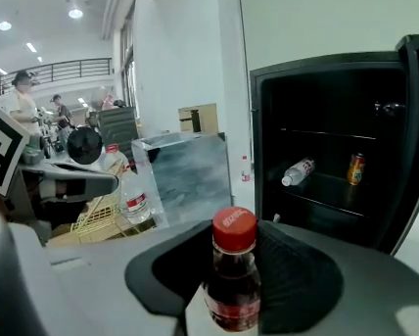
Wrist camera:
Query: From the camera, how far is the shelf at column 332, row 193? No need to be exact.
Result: Estimated at 39 centimetres.
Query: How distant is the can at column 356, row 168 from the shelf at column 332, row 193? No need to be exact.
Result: Looks like 13 centimetres.
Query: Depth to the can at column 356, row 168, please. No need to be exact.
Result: I'd estimate 36 centimetres.
